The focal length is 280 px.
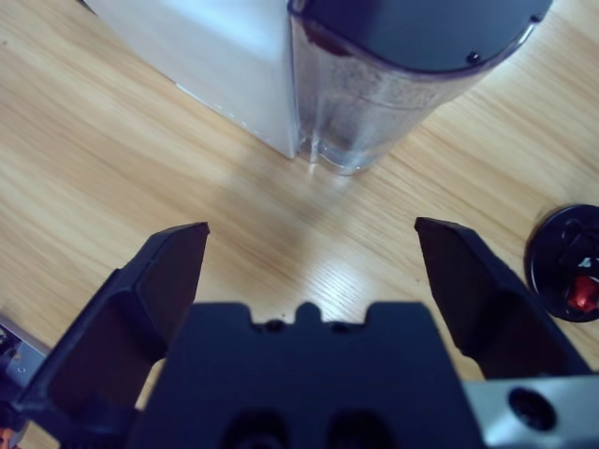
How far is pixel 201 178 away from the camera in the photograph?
0.255 m

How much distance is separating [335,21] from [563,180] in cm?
29.3

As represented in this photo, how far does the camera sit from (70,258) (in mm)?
254

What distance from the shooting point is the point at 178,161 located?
0.834ft

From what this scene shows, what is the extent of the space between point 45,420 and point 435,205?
0.277 metres

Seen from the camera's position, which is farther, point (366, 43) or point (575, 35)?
point (575, 35)

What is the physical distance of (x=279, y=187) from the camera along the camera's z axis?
0.256 metres

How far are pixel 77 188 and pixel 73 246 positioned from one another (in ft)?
0.176

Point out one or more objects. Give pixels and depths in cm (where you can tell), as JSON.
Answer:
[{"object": "clear ribbed water tank", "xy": [394, 104]}, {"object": "round black dish", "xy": [566, 264], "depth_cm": 25.1}]

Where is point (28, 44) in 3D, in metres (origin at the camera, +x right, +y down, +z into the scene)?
(-0.267, -0.185, 0.249)

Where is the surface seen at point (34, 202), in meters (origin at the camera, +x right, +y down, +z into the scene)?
(-0.254, -0.033, 0.252)

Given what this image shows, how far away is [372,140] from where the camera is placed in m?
0.158

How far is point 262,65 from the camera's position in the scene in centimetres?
12.1

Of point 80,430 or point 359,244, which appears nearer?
point 80,430

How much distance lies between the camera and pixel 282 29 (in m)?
0.097

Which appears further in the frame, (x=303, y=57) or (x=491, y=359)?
(x=303, y=57)

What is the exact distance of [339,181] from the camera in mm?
257

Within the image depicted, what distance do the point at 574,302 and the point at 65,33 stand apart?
0.518m
